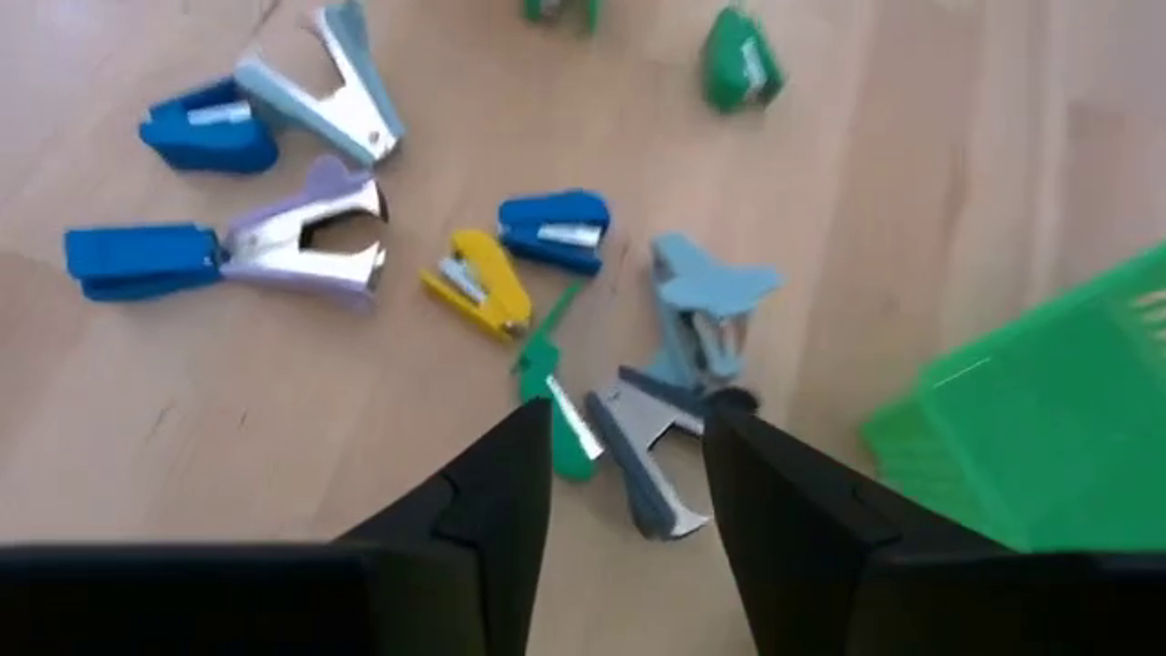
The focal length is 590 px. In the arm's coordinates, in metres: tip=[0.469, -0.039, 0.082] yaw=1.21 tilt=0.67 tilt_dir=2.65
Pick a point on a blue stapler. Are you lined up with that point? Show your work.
Blue stapler: at (554, 230)
Where the gripper would land if it went straight down: (588, 463)
Offset right in the picture: about -0.012 m
Offset up in the picture: about 0.079 m
Picture right, in the arm's axes = (cos(yaw), sin(yaw)) = (cos(1.21), sin(1.21)) = (0.353, 0.936)
Picture up, in the arm's axes = (-sin(yaw), cos(yaw)) = (-0.936, 0.353)
Move = offset right * picture right + offset up * picture up = -0.012 * (0.353, 0.936) + 0.079 * (-0.936, 0.353) = (-0.078, 0.017) m
Target = tip + move = (0.469, -0.039) + (-0.078, 0.017) = (0.391, -0.022) m
Distance to move = sqrt((-0.078)^2 + 0.017^2) = 0.080 m
Lined up (within 0.02 m)? 0.080 >= 0.02, so no
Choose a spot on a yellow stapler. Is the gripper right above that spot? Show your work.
Yellow stapler: at (478, 288)
Where the gripper would land if it went straight down: (588, 463)
Offset right in the picture: about -0.036 m
Offset up in the picture: about 0.057 m
Picture right, in the arm's axes = (cos(yaw), sin(yaw)) = (cos(1.21), sin(1.21)) = (0.353, 0.936)
Picture up, in the arm's axes = (-sin(yaw), cos(yaw)) = (-0.936, 0.353)
Move = offset right * picture right + offset up * picture up = -0.036 * (0.353, 0.936) + 0.057 * (-0.936, 0.353) = (-0.066, -0.014) m
Target = tip + move = (0.469, -0.039) + (-0.066, -0.014) = (0.403, -0.053) m
Distance to move = sqrt((-0.066)^2 + (-0.014)^2) = 0.067 m
Lined up (within 0.02 m)? 0.067 >= 0.02, so no
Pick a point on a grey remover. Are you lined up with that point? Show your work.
Grey remover: at (636, 420)
Where the gripper would land if it went straight down: (588, 463)
Offset right in the picture: about 0.016 m
Offset up in the picture: about 0.015 m
Picture right, in the arm's axes = (cos(yaw), sin(yaw)) = (cos(1.21), sin(1.21)) = (0.353, 0.936)
Picture up, in the arm's axes = (-sin(yaw), cos(yaw)) = (-0.936, 0.353)
Move = offset right * picture right + offset up * picture up = 0.016 * (0.353, 0.936) + 0.015 * (-0.936, 0.353) = (-0.008, 0.020) m
Target = tip + move = (0.469, -0.039) + (-0.008, 0.020) = (0.461, -0.019) m
Distance to move = sqrt((-0.008)^2 + 0.020^2) = 0.022 m
Lined up (within 0.02 m)? 0.022 >= 0.02, so no
